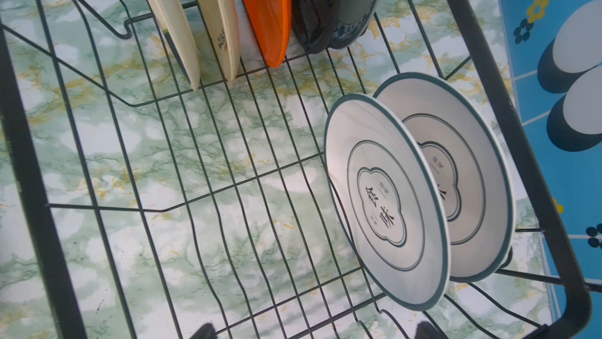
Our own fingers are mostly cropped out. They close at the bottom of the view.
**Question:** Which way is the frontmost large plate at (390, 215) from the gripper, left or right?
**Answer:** right

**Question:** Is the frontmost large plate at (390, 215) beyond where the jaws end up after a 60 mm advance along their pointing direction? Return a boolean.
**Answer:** true

